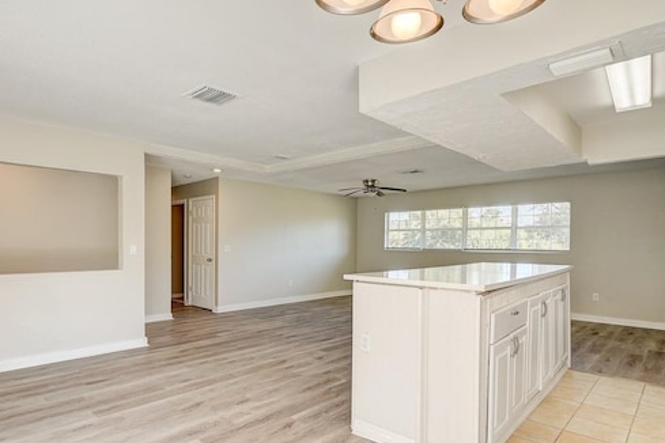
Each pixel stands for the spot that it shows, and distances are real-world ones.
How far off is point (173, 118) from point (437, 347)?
128 inches

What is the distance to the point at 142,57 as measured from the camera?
260cm

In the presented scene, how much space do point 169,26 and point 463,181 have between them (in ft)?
21.3

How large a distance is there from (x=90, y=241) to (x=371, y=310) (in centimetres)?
406

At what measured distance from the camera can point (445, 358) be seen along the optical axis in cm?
235

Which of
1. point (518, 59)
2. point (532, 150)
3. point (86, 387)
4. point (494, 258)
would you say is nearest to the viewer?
point (518, 59)

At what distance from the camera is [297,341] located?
4968 millimetres

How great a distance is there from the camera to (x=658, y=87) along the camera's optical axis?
3464 millimetres

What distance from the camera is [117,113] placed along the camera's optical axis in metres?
3.63

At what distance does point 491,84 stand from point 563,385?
294cm

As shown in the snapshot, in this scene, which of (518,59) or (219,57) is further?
(219,57)

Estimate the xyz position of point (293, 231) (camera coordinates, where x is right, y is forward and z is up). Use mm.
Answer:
(-907, 8439, -244)

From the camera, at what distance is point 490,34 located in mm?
2284

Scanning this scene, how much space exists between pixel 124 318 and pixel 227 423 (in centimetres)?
254

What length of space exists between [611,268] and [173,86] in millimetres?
7173

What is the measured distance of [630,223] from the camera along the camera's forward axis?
6702 millimetres

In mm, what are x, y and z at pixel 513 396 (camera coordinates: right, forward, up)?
(1221, 2703, -1204)

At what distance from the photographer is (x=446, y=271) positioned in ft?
10.3

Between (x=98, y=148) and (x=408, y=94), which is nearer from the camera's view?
(x=408, y=94)

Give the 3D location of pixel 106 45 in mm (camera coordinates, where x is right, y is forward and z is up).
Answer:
(-1459, 2419, 1127)

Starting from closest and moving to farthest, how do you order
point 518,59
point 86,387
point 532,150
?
point 518,59 < point 86,387 < point 532,150

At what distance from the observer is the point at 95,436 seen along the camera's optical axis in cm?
233

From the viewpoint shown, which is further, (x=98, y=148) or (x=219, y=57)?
(x=98, y=148)
